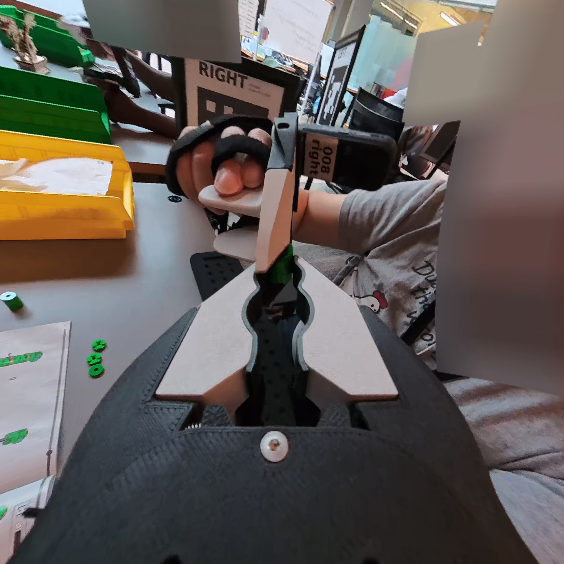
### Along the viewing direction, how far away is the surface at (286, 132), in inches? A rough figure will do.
6 in

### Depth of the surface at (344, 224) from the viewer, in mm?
436 mm

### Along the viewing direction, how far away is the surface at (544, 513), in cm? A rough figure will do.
20 cm

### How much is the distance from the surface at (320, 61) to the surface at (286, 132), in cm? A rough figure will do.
531 cm

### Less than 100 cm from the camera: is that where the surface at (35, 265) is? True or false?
true

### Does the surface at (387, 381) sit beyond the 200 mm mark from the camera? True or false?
false

